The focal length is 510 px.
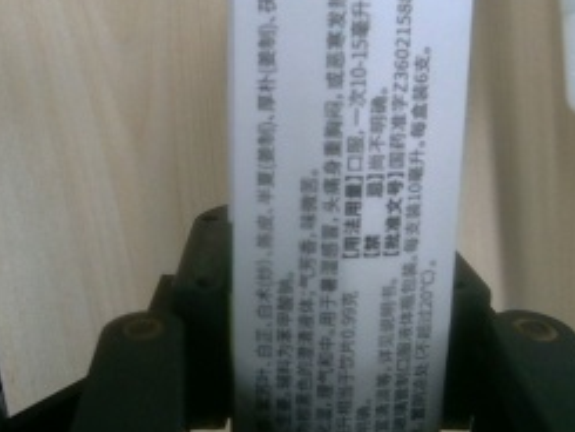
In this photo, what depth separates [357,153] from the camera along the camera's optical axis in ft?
0.217

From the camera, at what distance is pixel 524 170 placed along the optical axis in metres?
0.191

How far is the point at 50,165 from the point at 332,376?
0.137 metres

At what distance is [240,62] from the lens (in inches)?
2.48

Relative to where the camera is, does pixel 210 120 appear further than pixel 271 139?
Yes

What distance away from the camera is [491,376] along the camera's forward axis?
71 millimetres

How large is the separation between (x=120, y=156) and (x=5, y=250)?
0.172 feet

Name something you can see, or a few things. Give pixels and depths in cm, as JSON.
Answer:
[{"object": "small box", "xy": [350, 165], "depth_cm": 6.6}]

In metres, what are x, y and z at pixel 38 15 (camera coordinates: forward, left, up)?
(0.160, 0.081, 0.065)

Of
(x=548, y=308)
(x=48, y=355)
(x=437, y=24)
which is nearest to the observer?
(x=437, y=24)

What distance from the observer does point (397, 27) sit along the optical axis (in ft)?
0.207

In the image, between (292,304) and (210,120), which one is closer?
(292,304)

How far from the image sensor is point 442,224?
0.069 m

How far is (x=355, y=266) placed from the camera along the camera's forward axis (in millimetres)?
69

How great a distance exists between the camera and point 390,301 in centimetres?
7.0

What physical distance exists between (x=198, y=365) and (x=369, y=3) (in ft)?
0.183

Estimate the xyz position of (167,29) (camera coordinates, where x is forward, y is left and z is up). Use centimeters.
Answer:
(16.6, 4.0, 6.2)
